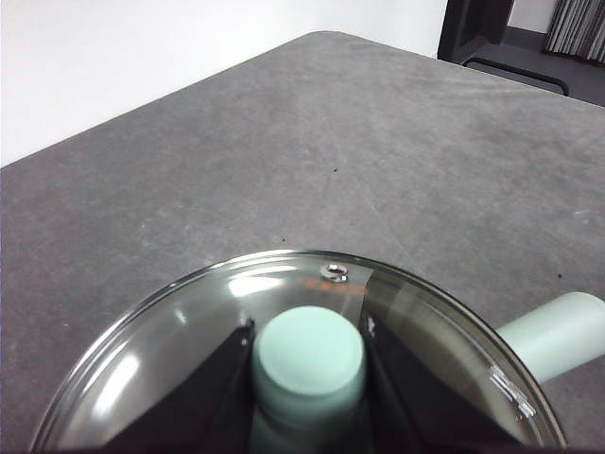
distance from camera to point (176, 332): 0.167m
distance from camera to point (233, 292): 0.179m
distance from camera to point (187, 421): 0.074m
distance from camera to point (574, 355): 0.196m
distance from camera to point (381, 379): 0.095m
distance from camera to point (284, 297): 0.182m
